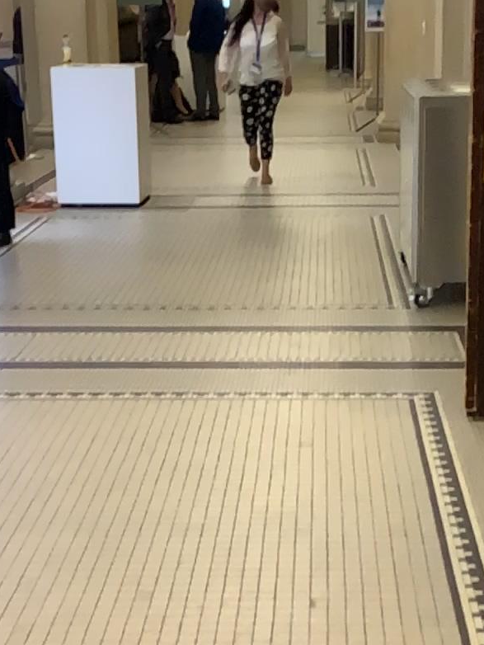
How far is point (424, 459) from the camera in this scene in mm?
4187

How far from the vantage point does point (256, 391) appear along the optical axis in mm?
4935

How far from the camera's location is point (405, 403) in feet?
15.5

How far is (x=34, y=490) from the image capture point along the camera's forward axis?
3975 millimetres

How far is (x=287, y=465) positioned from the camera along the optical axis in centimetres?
416
